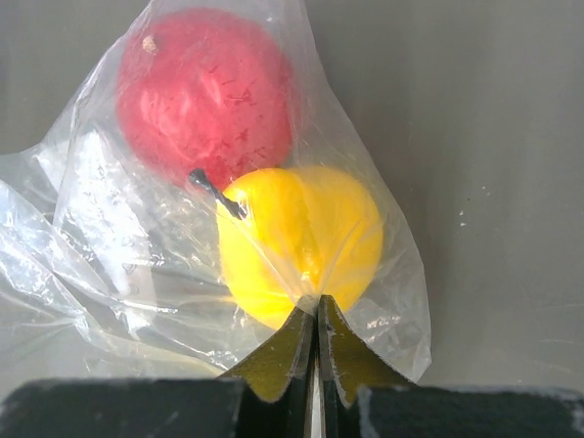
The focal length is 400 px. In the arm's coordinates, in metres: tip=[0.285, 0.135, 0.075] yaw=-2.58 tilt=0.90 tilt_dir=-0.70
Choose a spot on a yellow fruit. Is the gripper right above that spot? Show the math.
Yellow fruit: pixel (308, 237)
Going straight down, the gripper lands at: (362, 284)
Offset right in the picture ≈ -0.005 m
Offset up in the picture ≈ 0.024 m
Picture right, in the arm's axes = (cos(yaw), sin(yaw)) = (cos(-2.58), sin(-2.58)) = (-0.846, -0.533)
Picture up, in the arm's axes = (-sin(yaw), cos(yaw)) = (0.533, -0.846)
Move = offset right * picture right + offset up * picture up = -0.005 * (-0.846, -0.533) + 0.024 * (0.533, -0.846) = (0.017, -0.018) m
New position = tip + move = (0.285, 0.135) + (0.017, -0.018) = (0.302, 0.117) m
Distance to move = sqrt(0.017^2 + (-0.018)^2) = 0.025 m
Lined up (within 0.02 m)? 0.025 >= 0.02, so no
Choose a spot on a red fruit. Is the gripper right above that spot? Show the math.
Red fruit: pixel (208, 96)
Going straight down, the gripper lands at: (362, 284)
Offset right in the picture ≈ -0.050 m
Offset up in the picture ≈ 0.084 m
Picture right, in the arm's axes = (cos(yaw), sin(yaw)) = (cos(-2.58), sin(-2.58)) = (-0.846, -0.533)
Picture up, in the arm's axes = (-sin(yaw), cos(yaw)) = (0.533, -0.846)
Move = offset right * picture right + offset up * picture up = -0.050 * (-0.846, -0.533) + 0.084 * (0.533, -0.846) = (0.087, -0.044) m
New position = tip + move = (0.285, 0.135) + (0.087, -0.044) = (0.372, 0.091) m
Distance to move = sqrt(0.087^2 + (-0.044)^2) = 0.097 m
Lined up (within 0.02 m)? 0.097 >= 0.02, so no
